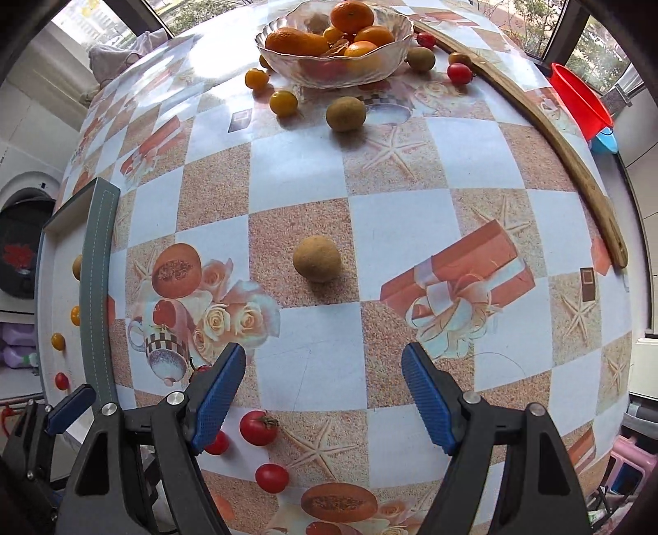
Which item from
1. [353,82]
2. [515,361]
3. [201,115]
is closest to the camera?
[515,361]

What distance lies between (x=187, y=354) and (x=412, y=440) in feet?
0.52

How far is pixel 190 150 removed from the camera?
7.10 inches

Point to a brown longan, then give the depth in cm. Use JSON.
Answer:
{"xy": [316, 259], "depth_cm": 12.8}

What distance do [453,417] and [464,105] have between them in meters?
0.21

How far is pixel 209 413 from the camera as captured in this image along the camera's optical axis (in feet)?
0.23

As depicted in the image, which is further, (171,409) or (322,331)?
(322,331)

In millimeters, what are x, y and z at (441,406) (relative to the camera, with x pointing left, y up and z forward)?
(-39, -41, 69)

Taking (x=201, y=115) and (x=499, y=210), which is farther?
(x=201, y=115)

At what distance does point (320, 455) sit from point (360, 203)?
0.16 m

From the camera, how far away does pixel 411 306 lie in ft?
0.44

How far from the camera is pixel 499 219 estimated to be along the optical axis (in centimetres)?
13.1

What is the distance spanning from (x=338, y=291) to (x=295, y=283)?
0.03m

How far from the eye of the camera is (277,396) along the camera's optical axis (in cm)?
14.2

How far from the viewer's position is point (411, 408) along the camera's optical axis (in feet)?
0.42

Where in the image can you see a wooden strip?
(576, 173)

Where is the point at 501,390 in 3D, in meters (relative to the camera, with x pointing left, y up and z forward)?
(-0.111, -0.068, 0.118)

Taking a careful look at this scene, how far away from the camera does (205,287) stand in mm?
159

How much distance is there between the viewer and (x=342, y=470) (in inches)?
5.06

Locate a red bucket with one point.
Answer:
[580,101]
